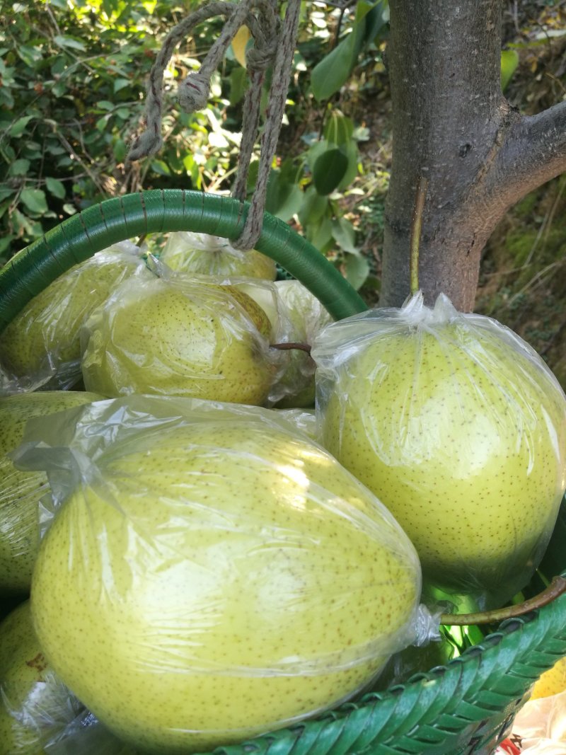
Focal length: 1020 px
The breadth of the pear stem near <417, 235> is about 0.3 cm.
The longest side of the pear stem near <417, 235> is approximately 4.3 cm.
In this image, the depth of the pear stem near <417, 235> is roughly 37.5 cm.
